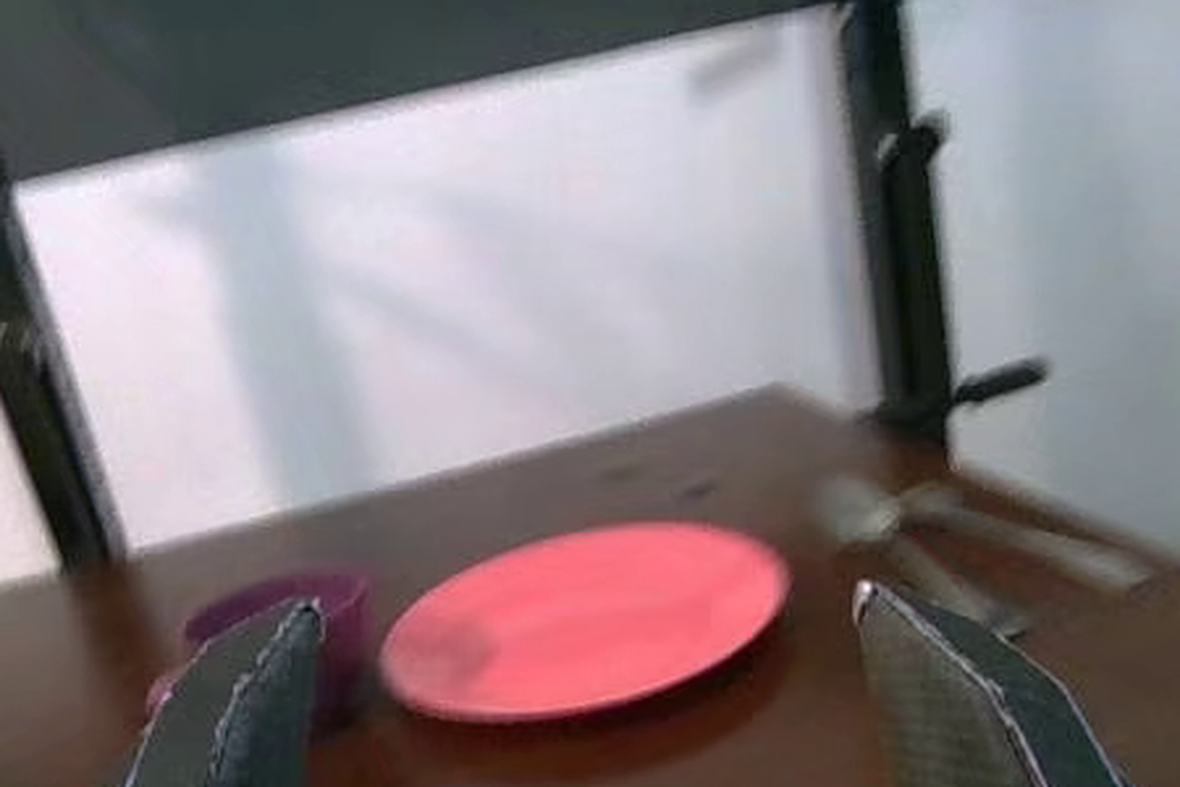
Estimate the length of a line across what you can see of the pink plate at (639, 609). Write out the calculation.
Actual size ≈ 19.9 cm
Opposite edges: (381, 667), (788, 576)
Size in pixels = √((788 - 381)² + (667 - 576)²) = 417 px
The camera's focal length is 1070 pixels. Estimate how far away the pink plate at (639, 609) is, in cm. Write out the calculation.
Distance from the camera = focal length · actual size / size in pixels = 1070 · 19.9 / 417 = 51.1 cm
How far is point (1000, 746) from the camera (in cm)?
8.1
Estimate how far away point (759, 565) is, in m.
0.512
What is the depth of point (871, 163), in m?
1.014
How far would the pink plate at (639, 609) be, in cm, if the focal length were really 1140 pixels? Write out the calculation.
Distance from the camera = focal length · actual size / size in pixels = 1140 · 19.9 / 417 = 54.4 cm
